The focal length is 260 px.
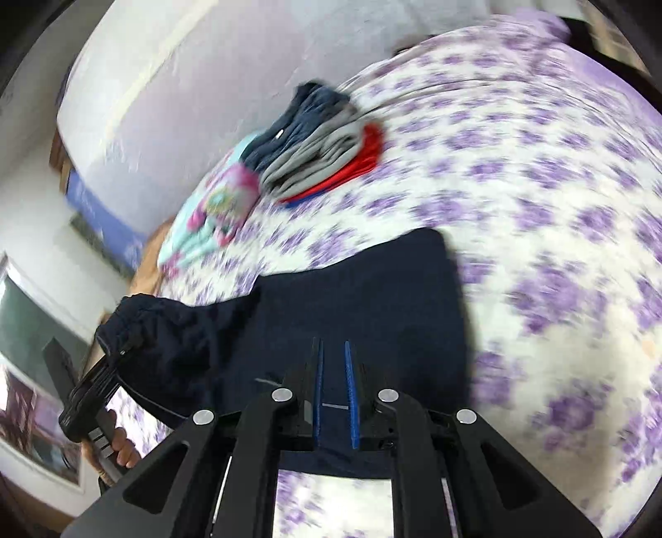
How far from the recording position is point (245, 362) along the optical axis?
265 millimetres

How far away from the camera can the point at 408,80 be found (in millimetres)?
444

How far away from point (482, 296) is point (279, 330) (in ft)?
0.654

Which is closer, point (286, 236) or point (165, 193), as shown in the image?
point (286, 236)

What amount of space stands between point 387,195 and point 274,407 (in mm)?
290

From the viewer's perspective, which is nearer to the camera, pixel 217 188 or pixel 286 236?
pixel 286 236

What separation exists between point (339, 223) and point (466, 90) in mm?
400

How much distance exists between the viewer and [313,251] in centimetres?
33.6

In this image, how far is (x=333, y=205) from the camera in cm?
37.4

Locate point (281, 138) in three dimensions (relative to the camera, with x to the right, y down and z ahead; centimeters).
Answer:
(-9.8, -27.2, 42.3)

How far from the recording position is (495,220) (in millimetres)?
186

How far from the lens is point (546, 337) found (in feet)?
0.378

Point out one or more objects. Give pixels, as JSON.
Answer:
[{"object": "pants", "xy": [372, 289]}]

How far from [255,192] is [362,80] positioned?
42.6 cm

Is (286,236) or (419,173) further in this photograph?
(286,236)

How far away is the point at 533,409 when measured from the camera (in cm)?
10.0

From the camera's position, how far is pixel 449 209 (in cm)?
22.9

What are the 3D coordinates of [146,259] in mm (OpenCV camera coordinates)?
(-824, -100, 910)
